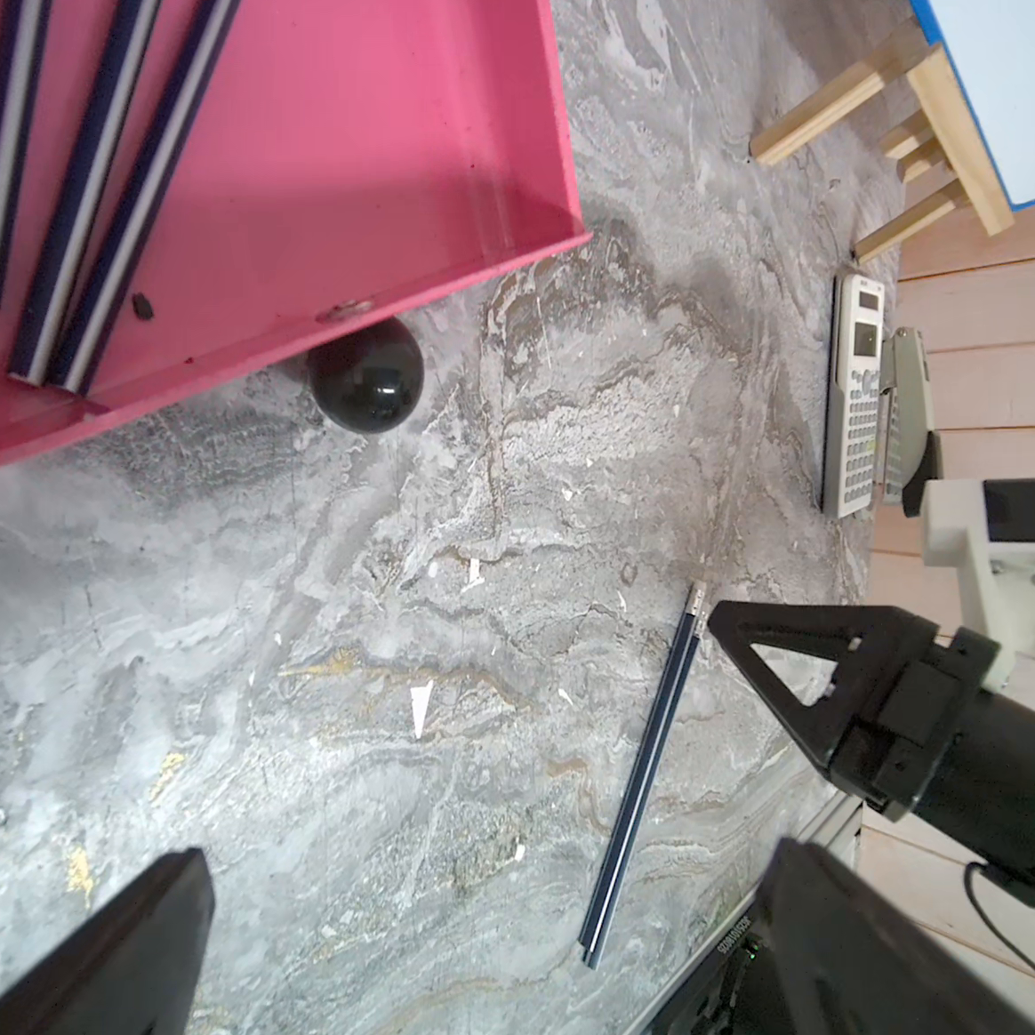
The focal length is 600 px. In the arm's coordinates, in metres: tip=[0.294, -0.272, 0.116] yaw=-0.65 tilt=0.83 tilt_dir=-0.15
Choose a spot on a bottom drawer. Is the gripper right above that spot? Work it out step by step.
Bottom drawer: pixel (297, 169)
Where the gripper would land: (238, 694)
Gap right in the image ≈ 0.016 m
Gap up in the image ≈ 0.131 m
Image right, in the arm's axes = (cos(yaw), sin(yaw)) = (cos(-0.65), sin(-0.65)) = (0.796, -0.605)
Image up, in the arm's axes = (-sin(yaw), cos(yaw)) = (0.605, 0.796)
Move = gap right · image right + gap up · image up = 0.016 · (0.796, -0.605) + 0.131 · (0.605, 0.796) = (0.092, 0.095) m
Target = tip + move = (0.294, -0.272) + (0.092, 0.095) = (0.386, -0.177) m
Length of the move = √(0.092² + 0.095²) = 0.132 m
Lined up (within 0.02 m)? 0.132 ≥ 0.02, so no
